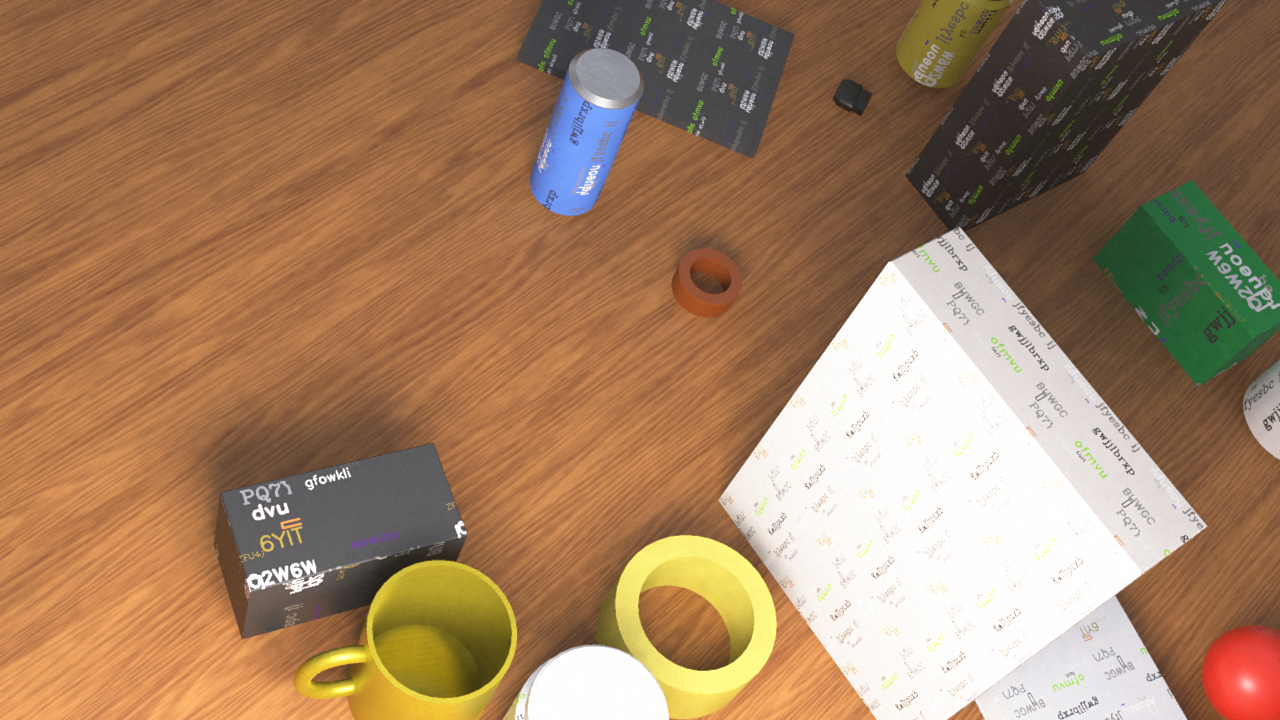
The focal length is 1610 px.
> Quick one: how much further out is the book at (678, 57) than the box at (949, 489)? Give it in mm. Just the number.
396
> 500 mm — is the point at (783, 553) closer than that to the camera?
nope
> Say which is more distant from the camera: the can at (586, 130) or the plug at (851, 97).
plug
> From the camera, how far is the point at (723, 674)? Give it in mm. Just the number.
983
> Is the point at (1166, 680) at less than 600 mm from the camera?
nope
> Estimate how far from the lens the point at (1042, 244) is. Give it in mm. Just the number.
1306
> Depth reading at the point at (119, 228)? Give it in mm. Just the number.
1082
